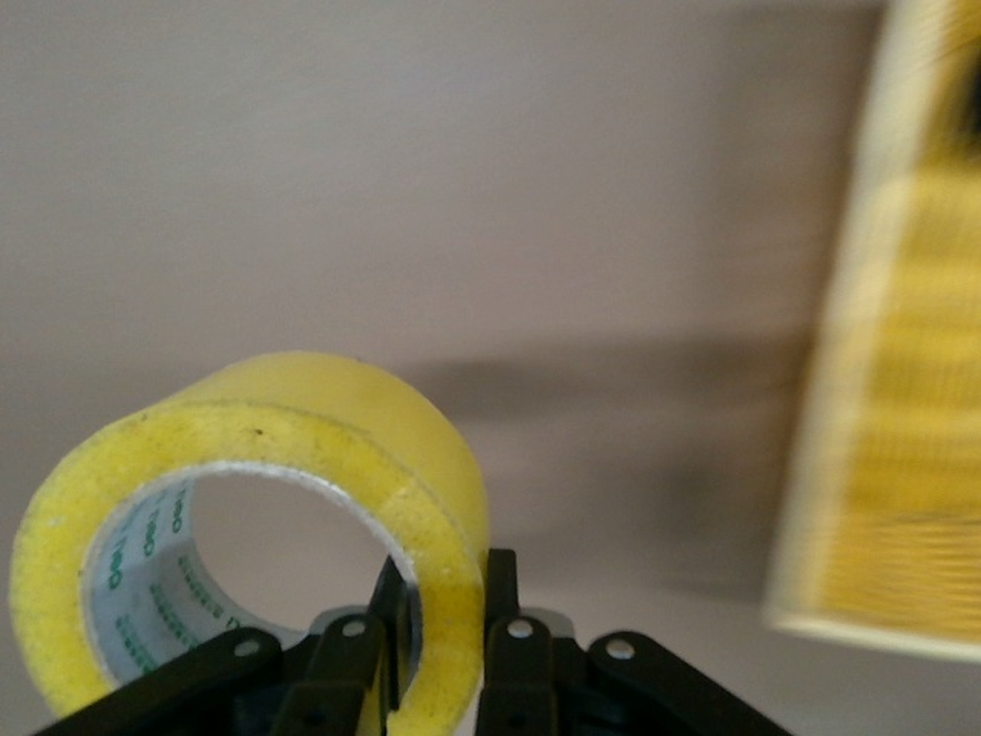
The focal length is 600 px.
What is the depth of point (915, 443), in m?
0.291
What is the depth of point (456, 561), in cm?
12.8
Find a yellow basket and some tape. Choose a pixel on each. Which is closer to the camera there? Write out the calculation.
Yellow basket: at (905, 385), depth ≈ 28.3 cm
Tape: at (293, 462), depth ≈ 12.1 cm
Compare the depths: 12.1 < 28.3
Closer to the camera: tape
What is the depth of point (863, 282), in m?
0.218
